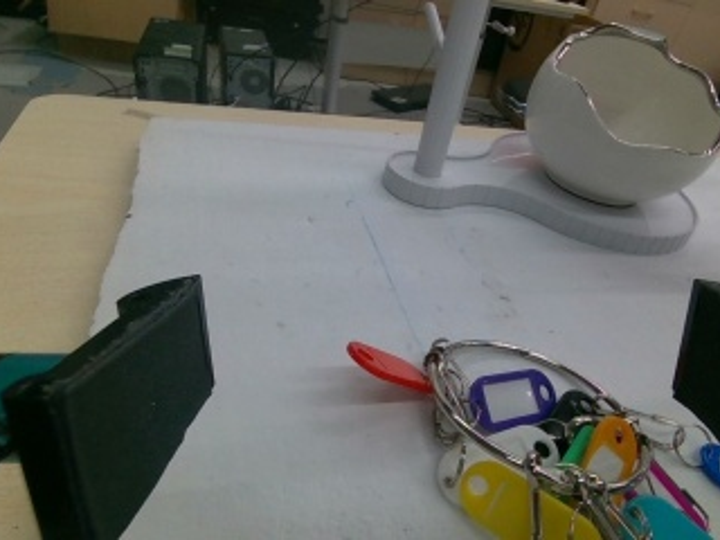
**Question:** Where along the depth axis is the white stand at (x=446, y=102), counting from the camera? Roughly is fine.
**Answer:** Roughly 0.31 metres.

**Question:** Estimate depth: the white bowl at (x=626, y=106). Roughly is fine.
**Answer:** Roughly 0.38 metres.

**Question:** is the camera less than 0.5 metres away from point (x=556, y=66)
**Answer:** Yes.

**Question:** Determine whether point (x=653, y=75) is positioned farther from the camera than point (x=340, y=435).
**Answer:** Yes.

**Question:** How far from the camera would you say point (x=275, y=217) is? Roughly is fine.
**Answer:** Roughly 0.29 metres.

